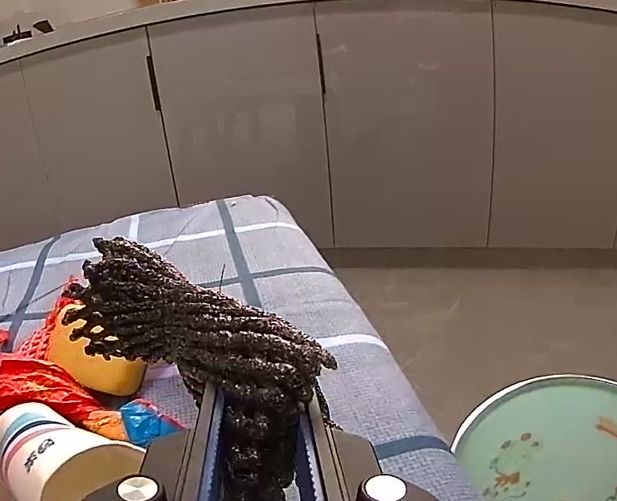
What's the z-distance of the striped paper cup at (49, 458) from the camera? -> Around 17.1 cm.
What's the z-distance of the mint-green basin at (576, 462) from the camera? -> Around 42.1 cm.
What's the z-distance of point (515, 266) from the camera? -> Around 131.3 cm.
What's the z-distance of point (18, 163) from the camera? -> Around 133.7 cm.
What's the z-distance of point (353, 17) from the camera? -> Around 106.7 cm.
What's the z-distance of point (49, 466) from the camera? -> Around 16.7 cm.
